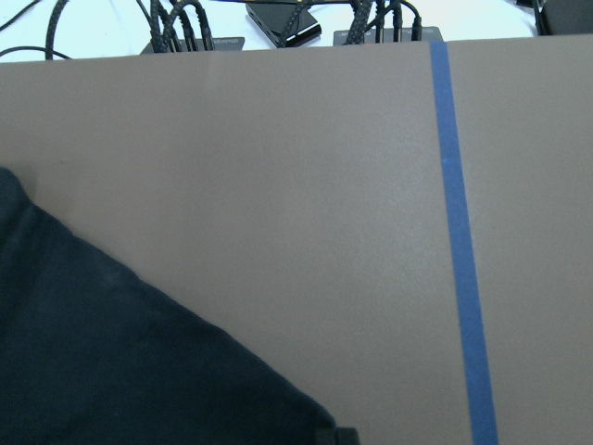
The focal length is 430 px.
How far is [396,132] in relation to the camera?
23.6 centimetres

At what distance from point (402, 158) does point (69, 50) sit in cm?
38.9

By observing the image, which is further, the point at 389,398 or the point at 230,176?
the point at 230,176

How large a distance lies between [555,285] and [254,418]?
14.5 centimetres

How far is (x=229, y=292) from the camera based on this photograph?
205 millimetres

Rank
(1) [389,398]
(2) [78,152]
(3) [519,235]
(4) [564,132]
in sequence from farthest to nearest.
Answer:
(2) [78,152] → (4) [564,132] → (3) [519,235] → (1) [389,398]

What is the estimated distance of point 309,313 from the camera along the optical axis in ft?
0.647

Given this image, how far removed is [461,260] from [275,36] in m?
0.297

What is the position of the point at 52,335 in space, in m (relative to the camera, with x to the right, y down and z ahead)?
(-0.116, 0.054, 0.202)

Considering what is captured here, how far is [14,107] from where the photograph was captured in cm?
26.9

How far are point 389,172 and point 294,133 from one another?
0.191 ft

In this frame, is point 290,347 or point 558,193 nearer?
point 290,347

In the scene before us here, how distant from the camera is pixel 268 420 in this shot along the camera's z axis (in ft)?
0.572

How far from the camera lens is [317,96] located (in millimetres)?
251

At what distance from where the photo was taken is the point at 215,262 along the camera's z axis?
8.35 inches

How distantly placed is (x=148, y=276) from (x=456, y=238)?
152mm

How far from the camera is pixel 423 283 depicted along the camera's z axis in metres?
0.198

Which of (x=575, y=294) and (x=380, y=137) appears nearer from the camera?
(x=575, y=294)

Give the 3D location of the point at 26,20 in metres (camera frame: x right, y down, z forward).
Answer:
(-0.299, -0.221, 0.470)

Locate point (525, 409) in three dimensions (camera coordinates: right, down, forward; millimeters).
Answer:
(92, 76, 173)

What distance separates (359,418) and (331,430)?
0.050 feet

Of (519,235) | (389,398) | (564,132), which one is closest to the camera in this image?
(389,398)

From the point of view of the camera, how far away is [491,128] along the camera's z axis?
23.1 centimetres
